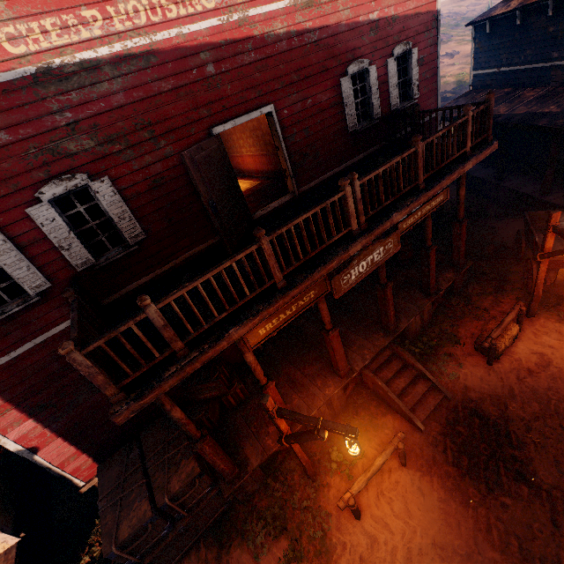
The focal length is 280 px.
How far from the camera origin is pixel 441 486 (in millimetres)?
5945

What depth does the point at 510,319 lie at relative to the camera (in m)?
7.55

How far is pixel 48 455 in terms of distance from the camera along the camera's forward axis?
21.8 ft

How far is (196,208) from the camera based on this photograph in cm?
673

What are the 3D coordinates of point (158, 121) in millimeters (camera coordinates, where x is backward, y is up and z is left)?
(-5746, 3277, 2523)

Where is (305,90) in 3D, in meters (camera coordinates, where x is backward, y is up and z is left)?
(-7.35, 4.99, -0.61)

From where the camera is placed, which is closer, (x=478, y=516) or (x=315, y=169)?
(x=478, y=516)

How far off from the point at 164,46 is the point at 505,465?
1087cm

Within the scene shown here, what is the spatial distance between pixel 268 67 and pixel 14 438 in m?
10.1

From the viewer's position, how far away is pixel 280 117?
719 centimetres

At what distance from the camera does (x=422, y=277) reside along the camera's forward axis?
879cm

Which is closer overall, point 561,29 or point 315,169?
point 315,169

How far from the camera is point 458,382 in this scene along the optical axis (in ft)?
24.6

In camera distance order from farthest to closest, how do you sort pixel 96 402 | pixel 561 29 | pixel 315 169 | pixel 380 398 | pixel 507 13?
pixel 507 13 > pixel 561 29 > pixel 315 169 > pixel 380 398 > pixel 96 402

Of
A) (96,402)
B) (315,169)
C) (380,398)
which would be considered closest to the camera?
(96,402)

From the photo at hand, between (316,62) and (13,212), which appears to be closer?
(13,212)

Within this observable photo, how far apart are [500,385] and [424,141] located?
246 inches

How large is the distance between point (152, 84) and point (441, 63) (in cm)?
4731

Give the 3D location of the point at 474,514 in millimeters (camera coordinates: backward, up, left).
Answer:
(-5457, -4494, -3726)

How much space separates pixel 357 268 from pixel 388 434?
175 inches

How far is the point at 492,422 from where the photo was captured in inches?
258

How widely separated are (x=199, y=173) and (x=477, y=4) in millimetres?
97657

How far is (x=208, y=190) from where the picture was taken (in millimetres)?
5773
